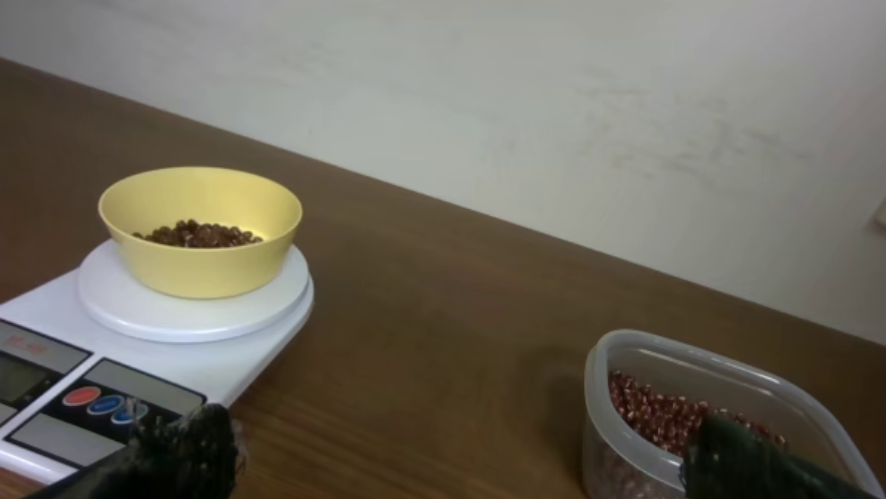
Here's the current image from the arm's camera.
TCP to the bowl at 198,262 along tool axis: 181 mm
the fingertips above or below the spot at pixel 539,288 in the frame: Below
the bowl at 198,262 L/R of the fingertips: Left
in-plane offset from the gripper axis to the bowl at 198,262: Left by 159 mm, down by 48 mm
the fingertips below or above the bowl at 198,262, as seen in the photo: Below
